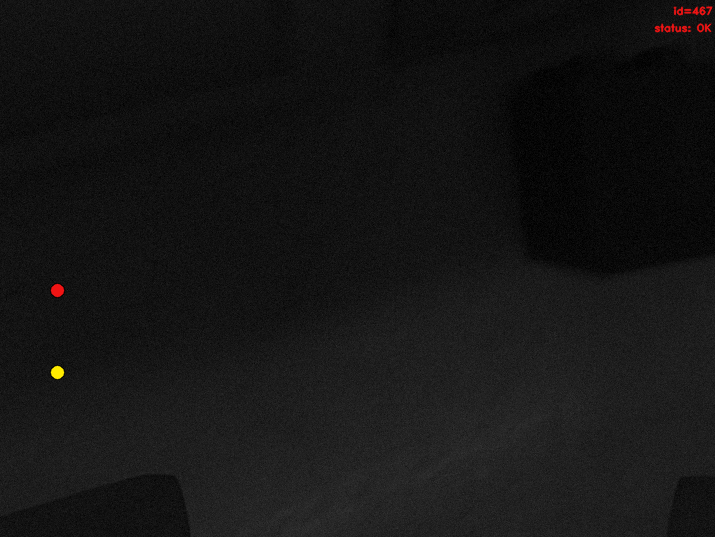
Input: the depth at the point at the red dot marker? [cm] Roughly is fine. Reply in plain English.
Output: About 14 centimeters.
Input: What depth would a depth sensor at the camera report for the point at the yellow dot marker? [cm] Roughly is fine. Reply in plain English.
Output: Around 14 centimeters.
